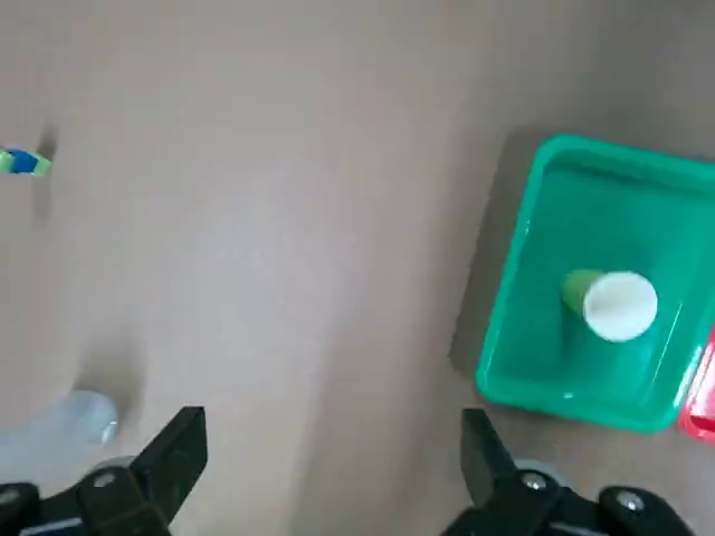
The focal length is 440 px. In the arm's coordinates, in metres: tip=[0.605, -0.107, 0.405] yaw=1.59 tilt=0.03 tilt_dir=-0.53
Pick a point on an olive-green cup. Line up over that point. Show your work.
Olive-green cup: pixel (613, 303)
Going straight down, the gripper lands at: (362, 266)
Offset right in the image ≈ 0.266 m
Offset up in the image ≈ -0.026 m
Image right, in the arm's axes = (cos(yaw), sin(yaw)) = (cos(1.59), sin(1.59)) = (-0.019, 1.000)
Image up, in the arm's axes = (-sin(yaw), cos(yaw)) = (-1.000, -0.019)
Move = offset right × image right + offset up × image up = 0.266 × (-0.019, 1.000) + (-0.026) × (-1.000, -0.019) = (0.021, 0.266) m
New position = tip + move = (0.605, -0.107) + (0.021, 0.266) = (0.626, 0.159) m
Distance to move = √(0.021² + 0.266²) = 0.267 m
Lined up before the move (within 0.02 m)? 0.267 ≥ 0.02, so no
